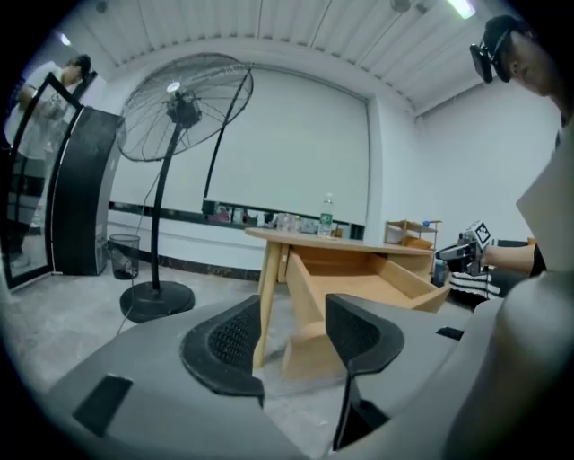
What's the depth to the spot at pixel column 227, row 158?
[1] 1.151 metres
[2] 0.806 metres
1
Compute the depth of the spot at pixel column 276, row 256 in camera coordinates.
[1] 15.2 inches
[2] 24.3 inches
1
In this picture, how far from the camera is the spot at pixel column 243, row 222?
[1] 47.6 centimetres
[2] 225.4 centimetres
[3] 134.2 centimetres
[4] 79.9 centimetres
3
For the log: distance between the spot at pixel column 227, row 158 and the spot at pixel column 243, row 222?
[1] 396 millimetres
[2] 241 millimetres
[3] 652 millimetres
3
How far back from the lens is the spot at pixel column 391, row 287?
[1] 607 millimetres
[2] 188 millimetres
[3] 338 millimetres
3
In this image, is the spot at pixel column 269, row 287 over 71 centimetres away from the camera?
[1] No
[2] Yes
1
